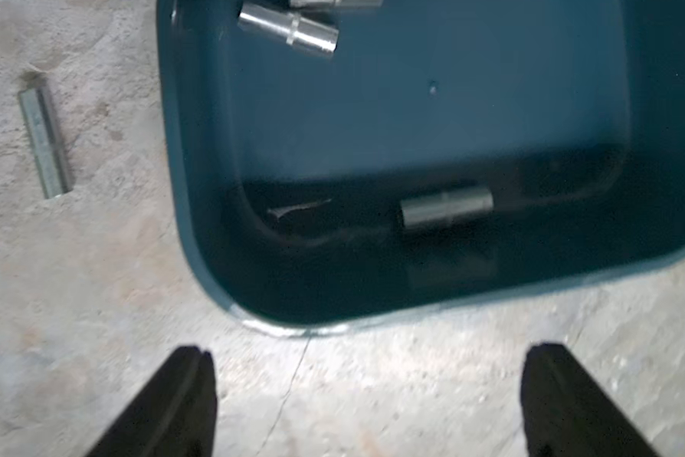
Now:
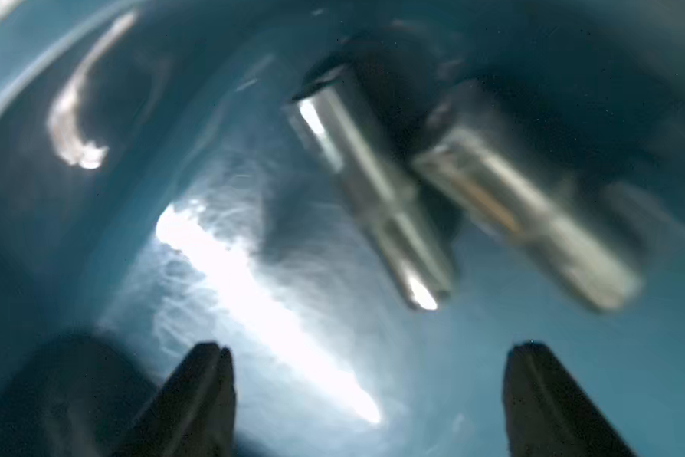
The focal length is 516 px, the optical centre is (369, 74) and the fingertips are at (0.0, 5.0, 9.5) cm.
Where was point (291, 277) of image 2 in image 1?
[284, 93]
